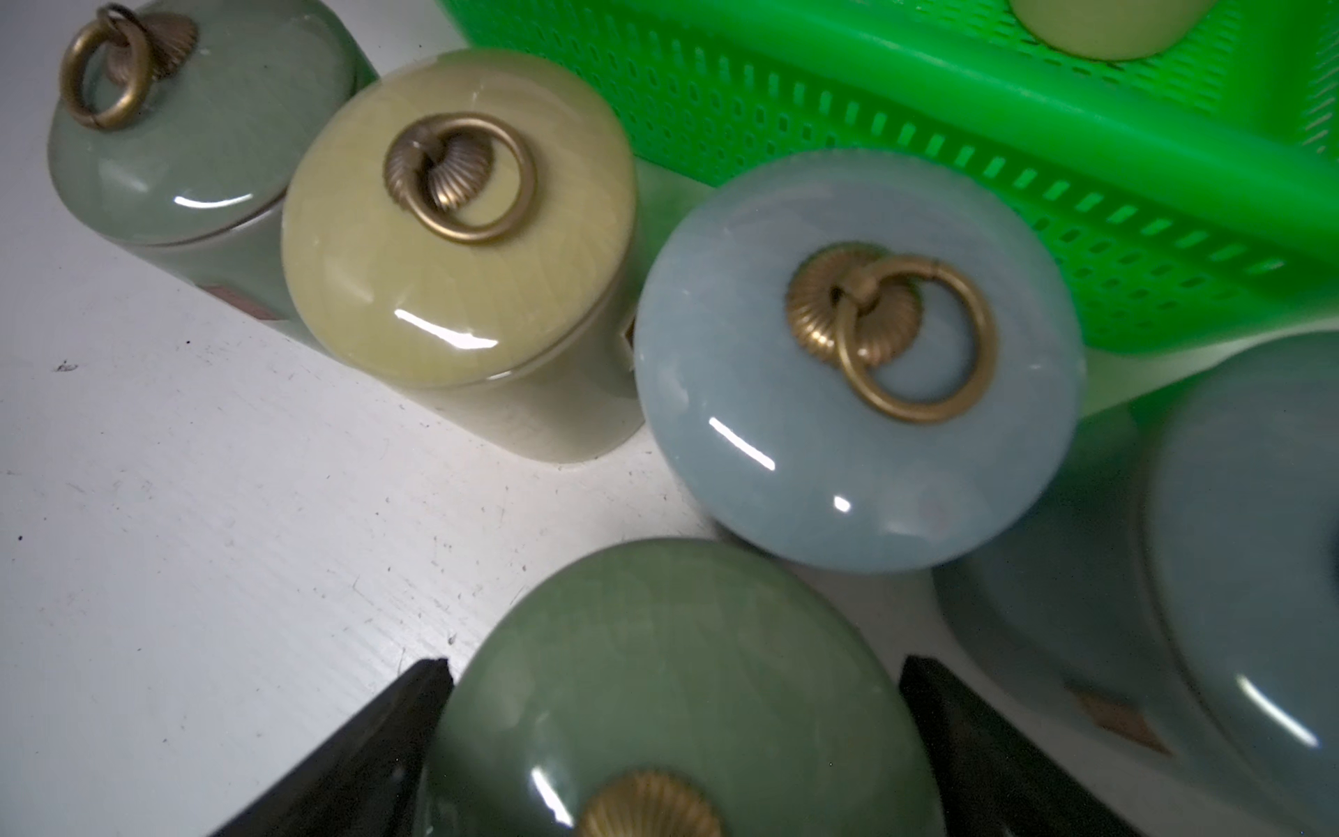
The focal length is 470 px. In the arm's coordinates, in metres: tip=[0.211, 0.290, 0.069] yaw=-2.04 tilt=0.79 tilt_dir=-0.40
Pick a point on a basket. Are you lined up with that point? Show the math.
Basket: at (1164, 164)
Where the gripper would land if lowered vertically: (673, 682)
Offset right in the image ≈ 0.098 m
Offset up in the image ≈ 0.090 m
Image right, in the arm's axes = (cos(yaw), sin(yaw)) = (cos(-2.04), sin(-2.04)) = (-0.452, -0.892)
Image up, in the arm's axes = (-sin(yaw), cos(yaw)) = (0.892, -0.452)
Move = offset right * image right + offset up * image up = 0.098 * (-0.452, -0.892) + 0.090 * (0.892, -0.452) = (0.036, -0.128) m
Goal = tip + move = (0.211, 0.290) + (0.036, -0.128) = (0.247, 0.162) m
Distance to move = sqrt(0.036^2 + (-0.128)^2) = 0.133 m
Lined up (within 0.02 m)? 0.133 >= 0.02, so no
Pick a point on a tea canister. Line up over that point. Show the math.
Tea canister: at (848, 259)
Where the gripper would land if lowered vertically: (673, 682)
Offset right in the image ≈ 0.032 m
Offset up in the image ≈ 0.065 m
Image right, in the arm's axes = (cos(yaw), sin(yaw)) = (cos(-2.04), sin(-2.04)) = (-0.452, -0.892)
Image up, in the arm's axes = (-sin(yaw), cos(yaw)) = (0.892, -0.452)
Move = offset right * image right + offset up * image up = 0.032 * (-0.452, -0.892) + 0.065 * (0.892, -0.452) = (0.044, -0.058) m
Goal = tip + move = (0.211, 0.290) + (0.044, -0.058) = (0.255, 0.232) m
Distance to move = sqrt(0.044^2 + (-0.058)^2) = 0.073 m
Lined up before the move (within 0.02 m)? 0.073 >= 0.02, so no
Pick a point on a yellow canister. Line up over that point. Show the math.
Yellow canister: at (462, 204)
Where the gripper would land if lowered vertically: (673, 682)
Offset right in the image ≈ -0.038 m
Offset up in the image ≈ 0.082 m
Image right, in the arm's axes = (cos(yaw), sin(yaw)) = (cos(-2.04), sin(-2.04)) = (-0.452, -0.892)
Image up, in the arm's axes = (-sin(yaw), cos(yaw)) = (0.892, -0.452)
Move = offset right * image right + offset up * image up = -0.038 * (-0.452, -0.892) + 0.082 * (0.892, -0.452) = (0.090, -0.003) m
Goal = tip + move = (0.211, 0.290) + (0.090, -0.003) = (0.301, 0.287) m
Distance to move = sqrt(0.090^2 + (-0.003)^2) = 0.090 m
Lined up before the move (within 0.02 m)? 0.090 >= 0.02, so no
